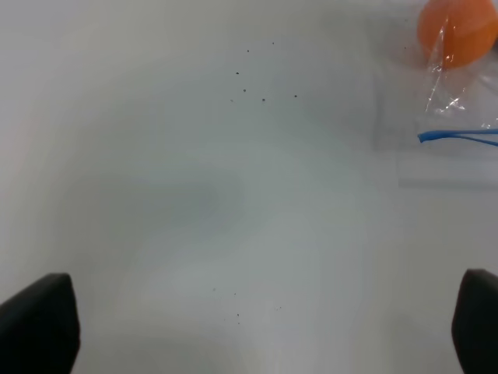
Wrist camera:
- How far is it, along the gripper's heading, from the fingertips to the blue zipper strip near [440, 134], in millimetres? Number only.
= 330
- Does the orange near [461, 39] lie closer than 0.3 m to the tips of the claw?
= nope
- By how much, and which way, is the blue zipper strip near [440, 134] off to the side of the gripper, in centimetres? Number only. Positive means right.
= 17.4
